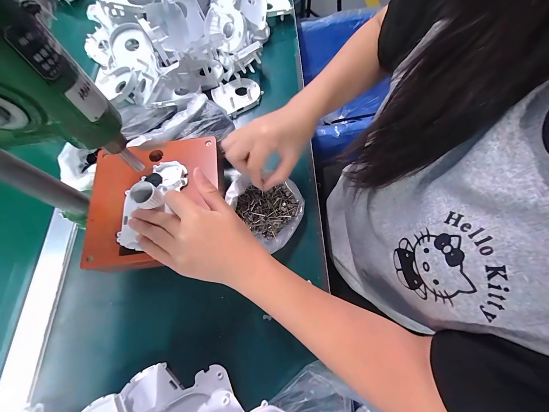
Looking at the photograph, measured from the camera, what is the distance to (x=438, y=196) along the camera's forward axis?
21.5 centimetres

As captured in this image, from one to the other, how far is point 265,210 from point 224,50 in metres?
0.32

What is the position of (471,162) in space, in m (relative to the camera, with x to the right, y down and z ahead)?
(0.156, -0.034, 0.187)

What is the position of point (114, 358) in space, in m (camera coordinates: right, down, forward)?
(-0.188, 0.180, 0.276)

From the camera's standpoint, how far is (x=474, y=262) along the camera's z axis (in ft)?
0.58

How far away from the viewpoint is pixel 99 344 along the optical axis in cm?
28.6

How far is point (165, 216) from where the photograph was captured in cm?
25.1

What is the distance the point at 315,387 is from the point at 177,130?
0.36m

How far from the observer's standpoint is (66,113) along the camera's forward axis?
0.15 meters

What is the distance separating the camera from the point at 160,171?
28.6 centimetres

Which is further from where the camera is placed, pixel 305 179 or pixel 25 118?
pixel 305 179

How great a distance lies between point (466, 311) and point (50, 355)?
438 mm

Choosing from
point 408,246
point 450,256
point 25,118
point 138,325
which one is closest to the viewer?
point 25,118

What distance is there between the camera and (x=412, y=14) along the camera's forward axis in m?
0.27

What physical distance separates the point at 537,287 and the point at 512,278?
0.040 ft

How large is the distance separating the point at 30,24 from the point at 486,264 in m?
0.32

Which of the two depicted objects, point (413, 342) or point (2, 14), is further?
point (413, 342)

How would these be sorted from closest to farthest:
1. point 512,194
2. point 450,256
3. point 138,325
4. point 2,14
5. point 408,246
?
point 2,14 < point 512,194 < point 450,256 < point 408,246 < point 138,325

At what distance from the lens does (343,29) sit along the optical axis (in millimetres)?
702

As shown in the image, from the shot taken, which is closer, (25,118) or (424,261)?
(25,118)

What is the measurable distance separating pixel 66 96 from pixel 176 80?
29.2 cm

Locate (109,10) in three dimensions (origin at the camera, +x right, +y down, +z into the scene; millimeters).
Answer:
(-282, -333, 400)

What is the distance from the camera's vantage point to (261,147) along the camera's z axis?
0.25 meters
